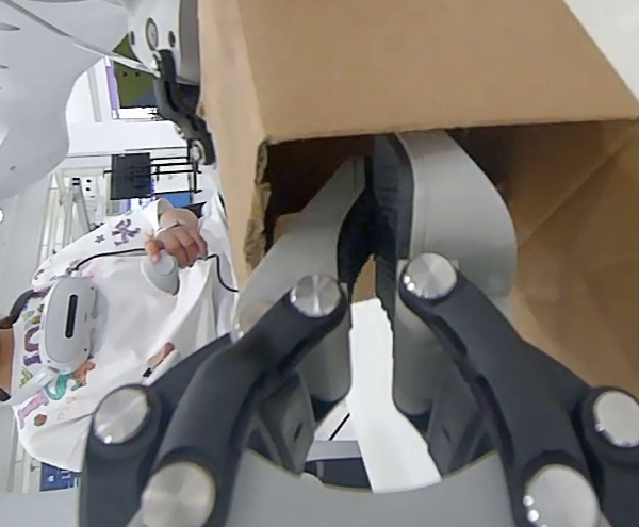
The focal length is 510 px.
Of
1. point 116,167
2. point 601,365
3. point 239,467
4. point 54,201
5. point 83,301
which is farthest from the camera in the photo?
point 54,201

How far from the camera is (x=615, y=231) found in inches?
4.13

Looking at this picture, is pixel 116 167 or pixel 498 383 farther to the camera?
pixel 116 167

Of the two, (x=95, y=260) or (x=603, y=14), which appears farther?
(x=95, y=260)

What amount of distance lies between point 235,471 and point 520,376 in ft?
0.130

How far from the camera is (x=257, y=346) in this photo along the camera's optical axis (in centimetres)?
8.4

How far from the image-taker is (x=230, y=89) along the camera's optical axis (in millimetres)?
101

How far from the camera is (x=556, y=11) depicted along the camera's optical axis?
0.331 ft

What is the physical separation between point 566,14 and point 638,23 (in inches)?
0.78

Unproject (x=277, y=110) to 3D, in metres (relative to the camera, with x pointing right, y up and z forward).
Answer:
(-0.007, 0.025, 0.081)

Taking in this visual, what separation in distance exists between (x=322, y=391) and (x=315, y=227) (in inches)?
1.19

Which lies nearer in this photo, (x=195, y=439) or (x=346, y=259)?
(x=195, y=439)

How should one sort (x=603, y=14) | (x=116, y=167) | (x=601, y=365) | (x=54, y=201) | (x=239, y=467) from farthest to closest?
(x=54, y=201)
(x=116, y=167)
(x=601, y=365)
(x=603, y=14)
(x=239, y=467)

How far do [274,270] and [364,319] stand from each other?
22.3 cm

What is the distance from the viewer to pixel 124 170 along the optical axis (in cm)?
482.8

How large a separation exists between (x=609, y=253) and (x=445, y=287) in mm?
50

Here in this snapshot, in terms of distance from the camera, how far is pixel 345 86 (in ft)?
0.279

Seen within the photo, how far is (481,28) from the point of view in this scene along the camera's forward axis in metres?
0.096

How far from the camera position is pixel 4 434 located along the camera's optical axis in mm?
4755

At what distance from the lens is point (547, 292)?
13.3cm

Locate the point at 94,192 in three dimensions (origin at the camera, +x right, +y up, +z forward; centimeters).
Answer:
(-221.8, 72.8, 536.6)

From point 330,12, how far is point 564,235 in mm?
79

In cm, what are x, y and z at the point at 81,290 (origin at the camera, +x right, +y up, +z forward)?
(-40.5, -3.9, 96.7)
